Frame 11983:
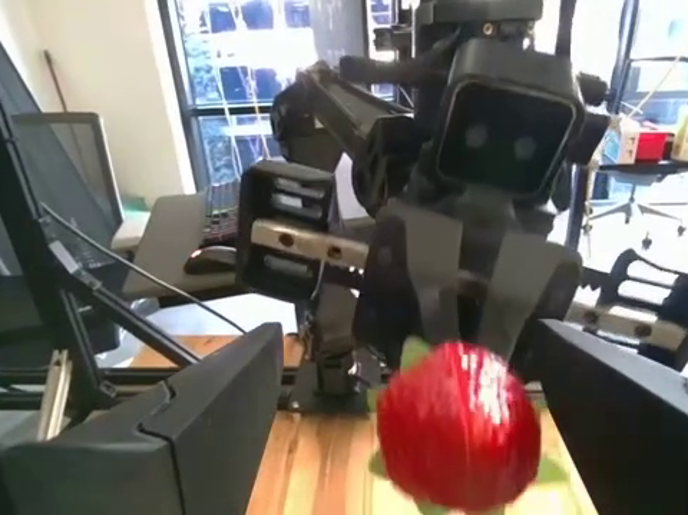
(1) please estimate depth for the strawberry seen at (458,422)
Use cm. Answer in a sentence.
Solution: In camera coordinates, the strawberry seen at (458,422) has a depth of 8.3cm.
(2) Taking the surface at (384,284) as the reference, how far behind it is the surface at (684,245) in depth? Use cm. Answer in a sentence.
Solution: Compared with the surface at (384,284), the surface at (684,245) is farther from the lens by 279.8cm.
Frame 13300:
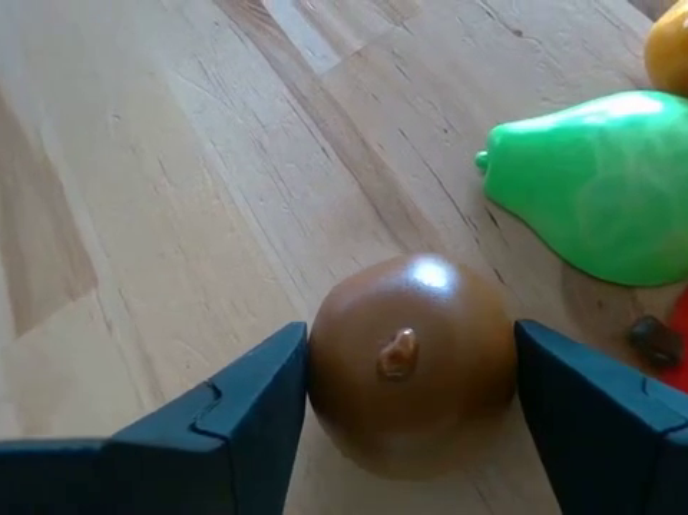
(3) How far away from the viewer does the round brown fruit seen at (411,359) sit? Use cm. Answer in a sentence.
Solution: The round brown fruit seen at (411,359) sits 8.3cm from the camera.
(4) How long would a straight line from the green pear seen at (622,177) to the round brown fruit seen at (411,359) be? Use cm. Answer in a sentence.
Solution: The real-world distance between the green pear seen at (622,177) and the round brown fruit seen at (411,359) is approximately 6.1cm.
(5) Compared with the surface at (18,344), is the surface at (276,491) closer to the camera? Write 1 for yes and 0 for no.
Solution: 1
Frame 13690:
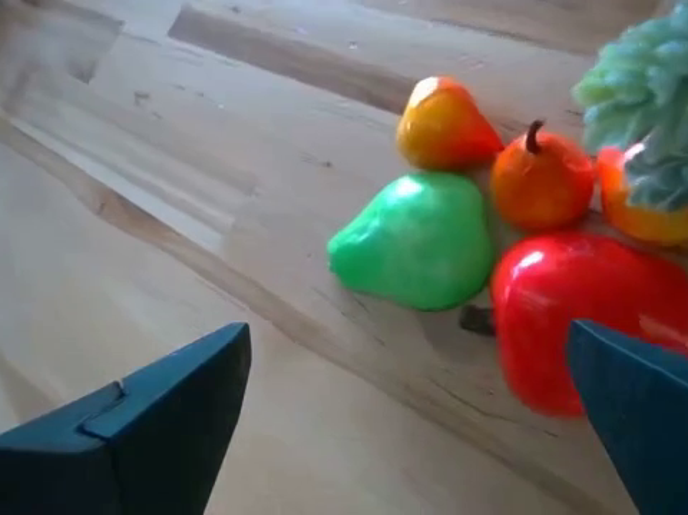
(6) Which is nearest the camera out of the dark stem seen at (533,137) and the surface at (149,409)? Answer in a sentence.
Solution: In the depth comparison of the dark stem seen at (533,137) and the surface at (149,409), the closer one is the surface at (149,409).
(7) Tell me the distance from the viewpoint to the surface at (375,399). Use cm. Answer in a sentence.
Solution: From the lens, the surface at (375,399) is about 15.9cm away.
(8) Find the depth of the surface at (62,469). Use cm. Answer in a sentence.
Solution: The surface at (62,469) lies at roughly 5.1cm from the camera.
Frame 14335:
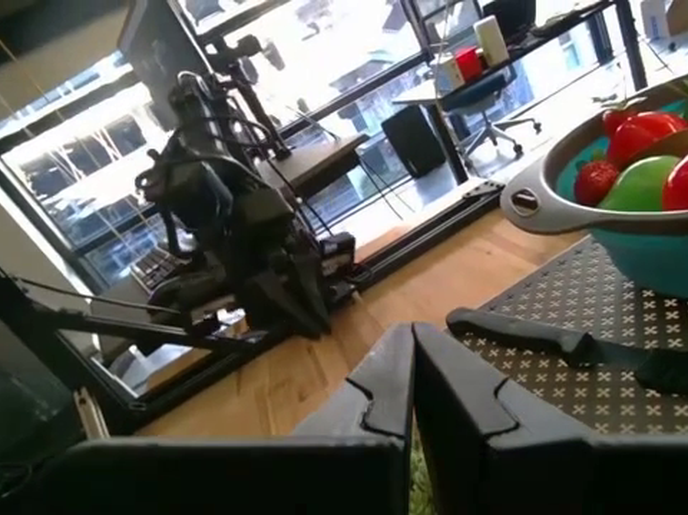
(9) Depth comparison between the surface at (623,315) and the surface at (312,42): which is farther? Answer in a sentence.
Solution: Of the two, the surface at (623,315) and the surface at (312,42), the farther is the surface at (312,42).
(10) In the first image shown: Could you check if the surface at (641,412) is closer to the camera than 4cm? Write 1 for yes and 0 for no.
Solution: 0
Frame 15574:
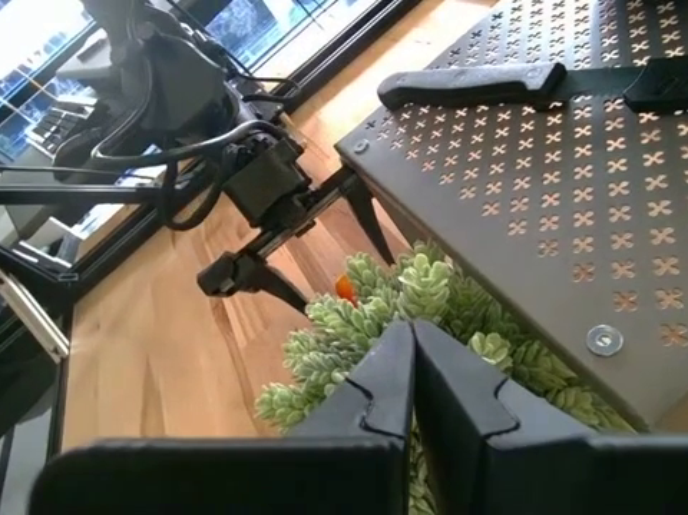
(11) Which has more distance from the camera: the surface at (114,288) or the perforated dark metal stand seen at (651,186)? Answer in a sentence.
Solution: Of the perforated dark metal stand seen at (651,186) and the surface at (114,288), the one sitting further away is the surface at (114,288).
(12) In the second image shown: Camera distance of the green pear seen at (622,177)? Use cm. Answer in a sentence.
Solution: The z-distance from the camera to the green pear seen at (622,177) is 9.6cm.
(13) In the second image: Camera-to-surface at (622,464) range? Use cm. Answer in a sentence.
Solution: Seen from the camera, the surface at (622,464) lies at a depth of 6.3cm.
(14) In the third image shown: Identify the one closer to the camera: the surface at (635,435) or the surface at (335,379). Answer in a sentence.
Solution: Depth-wise, of the surface at (635,435) and the surface at (335,379), the nearer is the surface at (635,435).
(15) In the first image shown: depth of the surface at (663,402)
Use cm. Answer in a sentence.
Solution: The scene depth at the surface at (663,402) is 6.4cm.
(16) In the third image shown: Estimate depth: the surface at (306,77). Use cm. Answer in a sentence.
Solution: The surface at (306,77) is at a depth of 21.3cm.
